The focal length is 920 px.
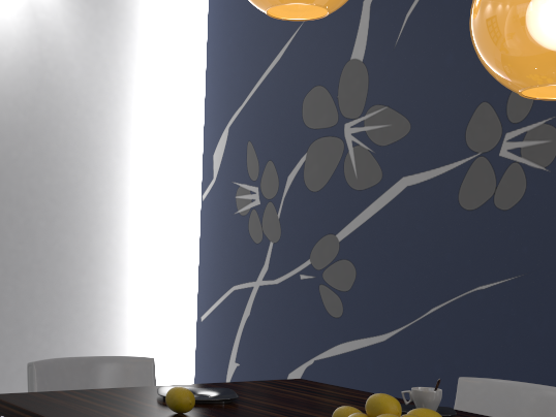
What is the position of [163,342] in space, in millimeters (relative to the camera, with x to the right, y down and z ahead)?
(-712, 832, 5705)

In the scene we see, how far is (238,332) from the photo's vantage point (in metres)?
5.16

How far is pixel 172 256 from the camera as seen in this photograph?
576cm

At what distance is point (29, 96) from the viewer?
518cm

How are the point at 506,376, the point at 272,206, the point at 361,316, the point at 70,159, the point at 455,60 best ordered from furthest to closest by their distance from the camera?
the point at 70,159, the point at 272,206, the point at 361,316, the point at 455,60, the point at 506,376

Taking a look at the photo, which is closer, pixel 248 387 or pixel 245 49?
pixel 248 387

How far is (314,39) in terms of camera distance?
15.7ft

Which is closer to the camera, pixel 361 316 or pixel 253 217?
pixel 361 316

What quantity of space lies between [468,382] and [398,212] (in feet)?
3.63

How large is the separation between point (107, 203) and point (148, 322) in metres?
0.78

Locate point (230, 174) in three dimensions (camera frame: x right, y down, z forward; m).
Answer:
(-0.27, -0.20, 5.31)

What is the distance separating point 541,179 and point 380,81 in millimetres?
1022

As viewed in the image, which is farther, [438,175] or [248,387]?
[438,175]

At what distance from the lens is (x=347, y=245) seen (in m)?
4.50

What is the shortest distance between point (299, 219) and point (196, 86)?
153 centimetres

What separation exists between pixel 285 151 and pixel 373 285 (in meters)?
0.97

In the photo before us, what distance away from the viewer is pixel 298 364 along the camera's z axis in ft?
15.6

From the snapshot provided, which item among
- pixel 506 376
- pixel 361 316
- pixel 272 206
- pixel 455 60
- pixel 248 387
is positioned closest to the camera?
pixel 248 387

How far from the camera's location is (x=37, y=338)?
5184 mm

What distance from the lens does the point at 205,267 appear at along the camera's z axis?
17.9ft

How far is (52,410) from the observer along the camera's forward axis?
233 centimetres

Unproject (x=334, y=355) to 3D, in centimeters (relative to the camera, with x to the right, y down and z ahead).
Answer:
(27, 71, 453)

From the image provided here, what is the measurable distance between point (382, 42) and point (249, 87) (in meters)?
1.06
